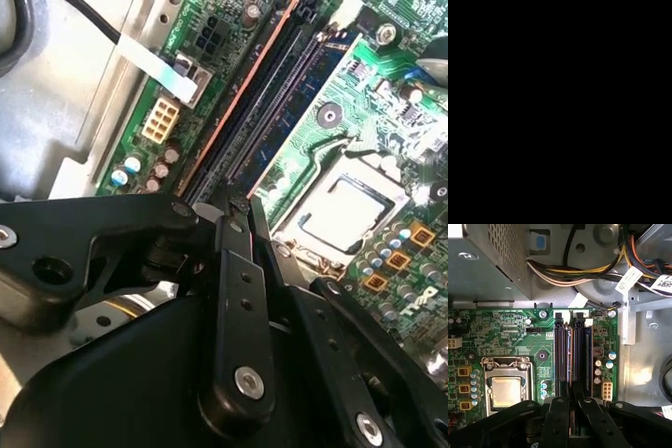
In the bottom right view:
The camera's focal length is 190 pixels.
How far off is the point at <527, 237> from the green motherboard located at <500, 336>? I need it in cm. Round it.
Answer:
10 cm
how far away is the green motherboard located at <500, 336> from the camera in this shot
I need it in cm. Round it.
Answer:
19 cm
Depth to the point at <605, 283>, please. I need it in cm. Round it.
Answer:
20 cm
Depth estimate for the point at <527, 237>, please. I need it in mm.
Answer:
183 mm
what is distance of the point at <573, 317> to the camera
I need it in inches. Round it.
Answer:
7 in
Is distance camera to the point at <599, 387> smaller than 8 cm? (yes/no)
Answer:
no
